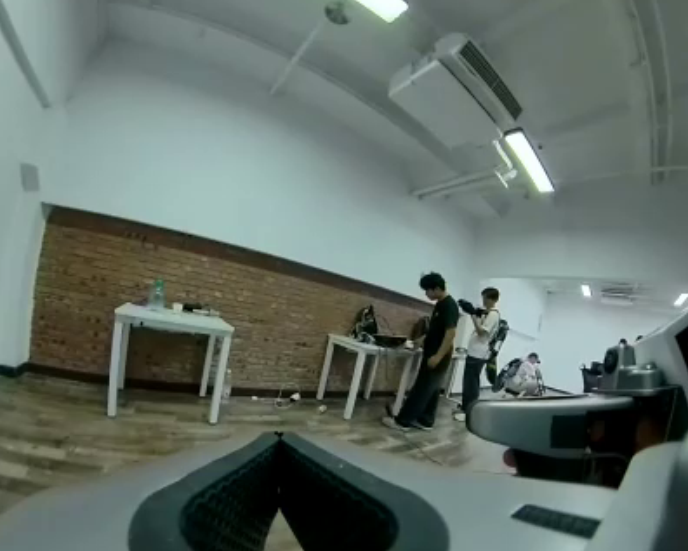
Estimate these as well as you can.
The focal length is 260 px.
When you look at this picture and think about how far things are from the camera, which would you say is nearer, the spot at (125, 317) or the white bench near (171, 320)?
The nearer one is the spot at (125, 317).
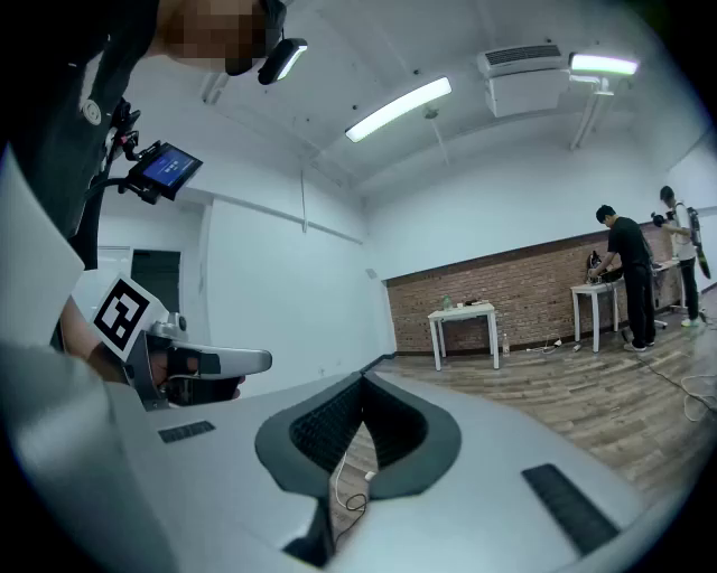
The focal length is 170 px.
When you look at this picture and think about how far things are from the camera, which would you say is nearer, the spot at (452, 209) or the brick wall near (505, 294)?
The nearer one is the brick wall near (505, 294).
